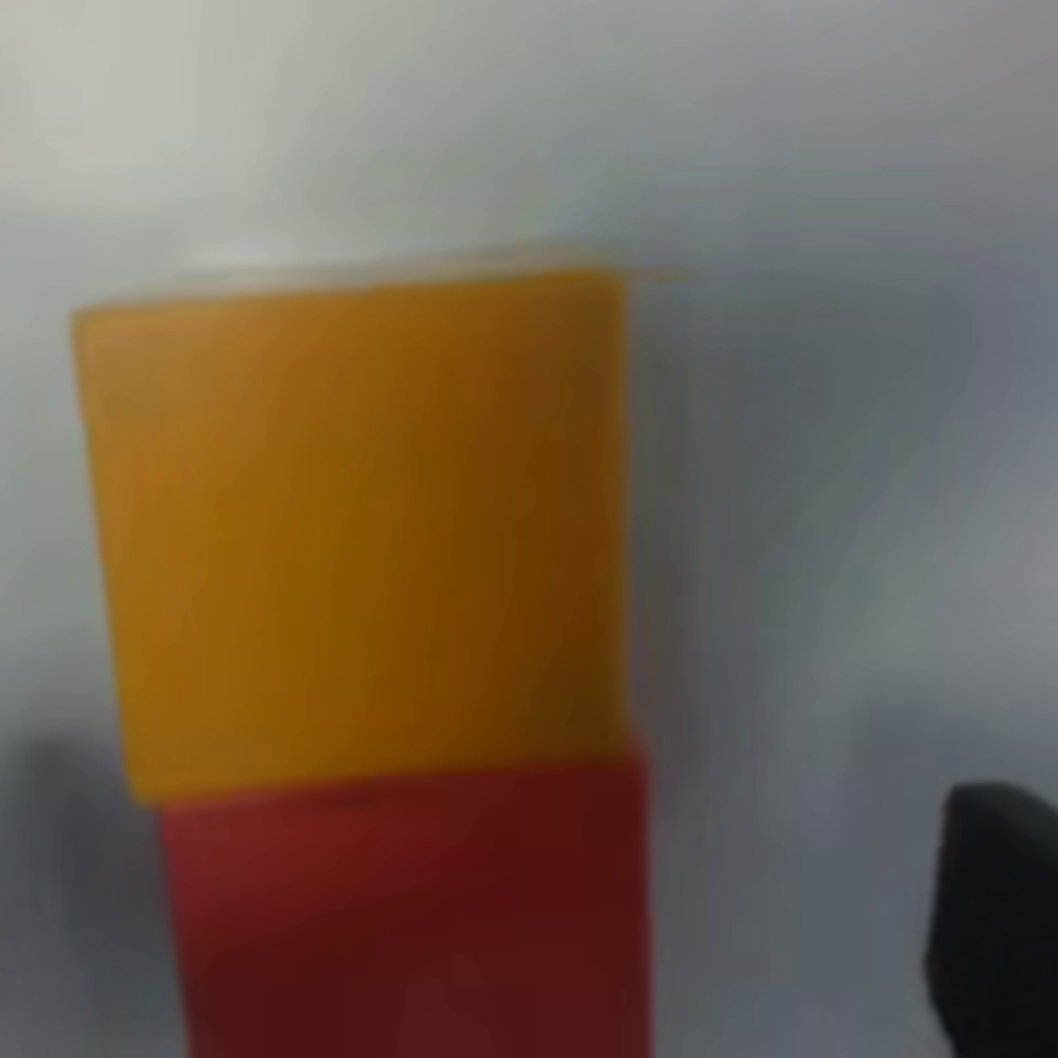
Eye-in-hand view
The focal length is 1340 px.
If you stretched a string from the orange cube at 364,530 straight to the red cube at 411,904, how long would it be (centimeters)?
About 3.4 cm

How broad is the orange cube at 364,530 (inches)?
About 1.6 in

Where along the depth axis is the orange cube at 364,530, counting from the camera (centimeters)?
About 10.5 cm

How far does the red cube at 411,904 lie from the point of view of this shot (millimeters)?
About 116 mm

